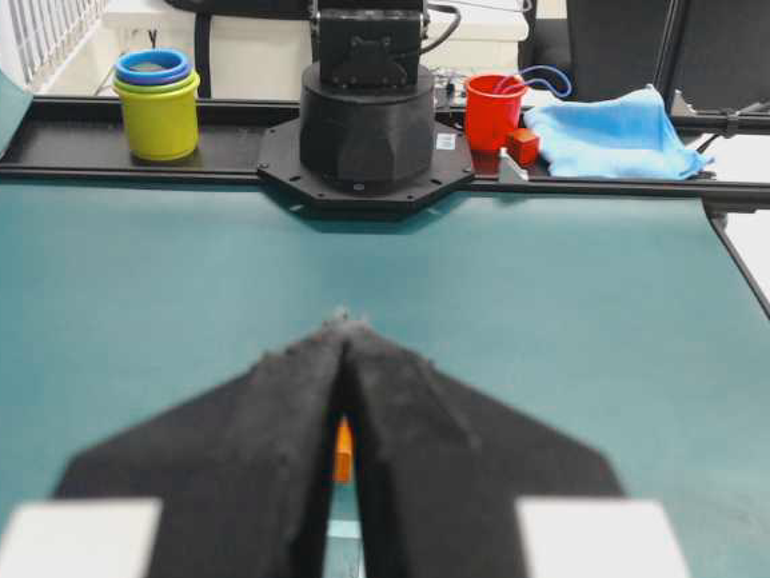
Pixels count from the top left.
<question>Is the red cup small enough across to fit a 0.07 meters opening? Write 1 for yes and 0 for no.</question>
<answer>1</answer>
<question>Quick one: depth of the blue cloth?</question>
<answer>0.911 meters, roughly.</answer>
